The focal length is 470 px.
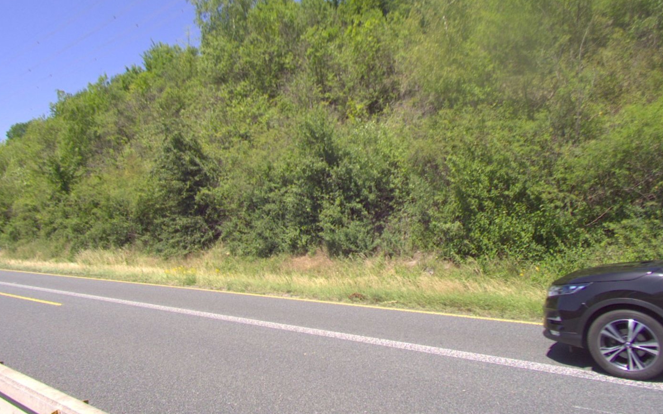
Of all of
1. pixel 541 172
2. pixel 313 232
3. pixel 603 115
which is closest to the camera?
pixel 541 172

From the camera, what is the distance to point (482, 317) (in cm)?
839

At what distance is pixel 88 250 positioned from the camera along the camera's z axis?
79.6 feet

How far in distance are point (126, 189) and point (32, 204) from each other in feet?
36.4

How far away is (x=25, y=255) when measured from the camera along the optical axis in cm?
2793

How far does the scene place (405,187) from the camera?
15.4 metres

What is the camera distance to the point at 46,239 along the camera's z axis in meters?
28.4

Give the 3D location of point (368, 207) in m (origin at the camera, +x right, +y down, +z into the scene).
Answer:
(1.18, 0.03, 15.88)

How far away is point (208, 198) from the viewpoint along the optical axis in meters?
19.7

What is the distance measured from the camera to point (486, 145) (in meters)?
12.6

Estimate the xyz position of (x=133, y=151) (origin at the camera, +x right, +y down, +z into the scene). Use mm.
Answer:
(-13573, -3737, 31702)

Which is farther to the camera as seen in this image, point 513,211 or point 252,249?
point 252,249

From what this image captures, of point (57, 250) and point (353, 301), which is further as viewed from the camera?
point (57, 250)

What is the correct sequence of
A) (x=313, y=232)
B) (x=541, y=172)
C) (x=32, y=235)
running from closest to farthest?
1. (x=541, y=172)
2. (x=313, y=232)
3. (x=32, y=235)

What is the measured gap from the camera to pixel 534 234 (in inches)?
454

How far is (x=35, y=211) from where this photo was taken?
30.1m

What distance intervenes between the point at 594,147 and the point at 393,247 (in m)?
5.52

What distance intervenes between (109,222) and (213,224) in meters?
6.20

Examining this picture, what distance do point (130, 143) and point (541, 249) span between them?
27.4 metres

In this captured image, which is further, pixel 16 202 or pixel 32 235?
pixel 16 202

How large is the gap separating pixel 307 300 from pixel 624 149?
7460 mm

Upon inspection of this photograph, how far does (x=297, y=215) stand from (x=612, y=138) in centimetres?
901

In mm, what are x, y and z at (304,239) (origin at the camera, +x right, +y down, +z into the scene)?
(-913, 1064, 15828)
